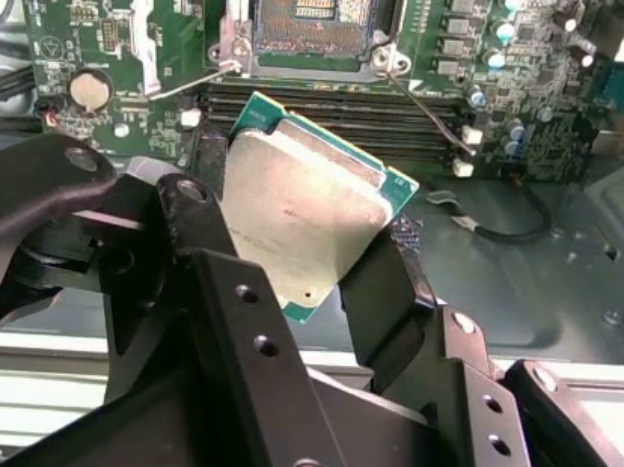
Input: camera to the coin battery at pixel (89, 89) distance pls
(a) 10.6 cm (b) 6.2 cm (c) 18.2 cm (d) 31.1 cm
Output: d
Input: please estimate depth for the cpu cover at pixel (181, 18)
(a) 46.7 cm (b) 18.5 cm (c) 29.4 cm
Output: c
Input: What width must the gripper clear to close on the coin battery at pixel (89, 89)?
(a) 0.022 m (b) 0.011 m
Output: a
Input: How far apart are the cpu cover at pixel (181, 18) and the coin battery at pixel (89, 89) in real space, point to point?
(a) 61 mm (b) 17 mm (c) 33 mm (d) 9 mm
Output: a
